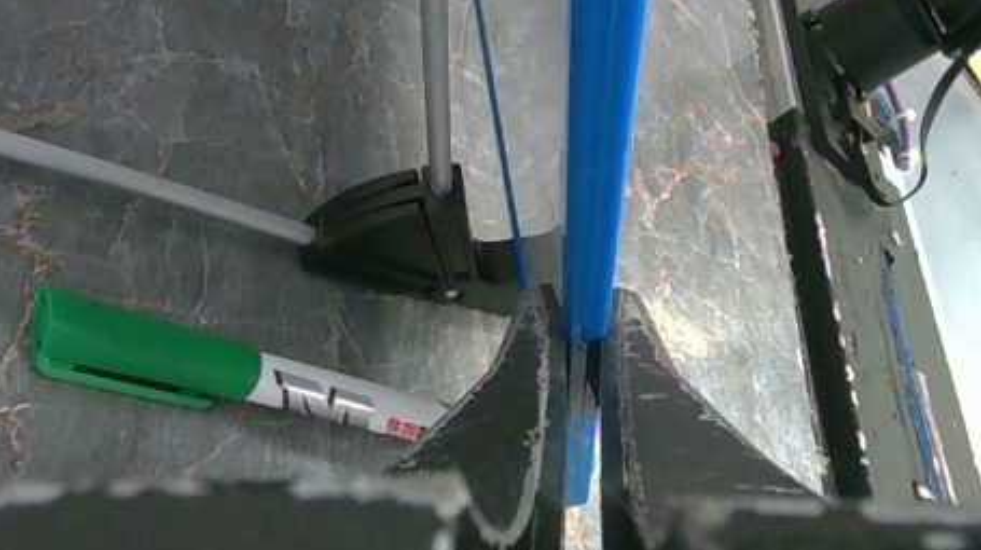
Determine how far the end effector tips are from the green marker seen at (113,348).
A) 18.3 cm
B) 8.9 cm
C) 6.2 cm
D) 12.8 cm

B

